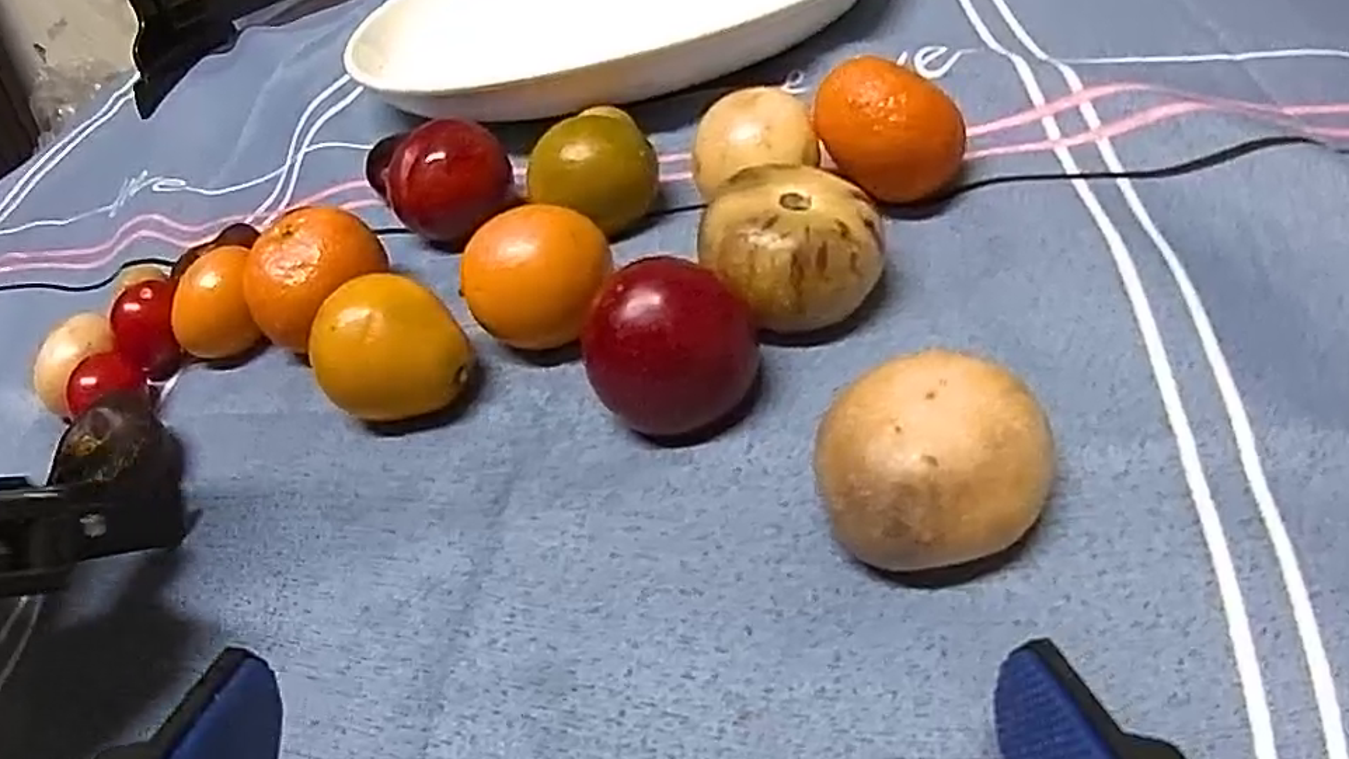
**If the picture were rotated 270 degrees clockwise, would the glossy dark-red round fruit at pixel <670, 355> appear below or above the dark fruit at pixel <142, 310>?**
above

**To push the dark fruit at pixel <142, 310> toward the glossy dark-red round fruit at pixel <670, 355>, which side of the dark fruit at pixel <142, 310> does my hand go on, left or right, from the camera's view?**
left

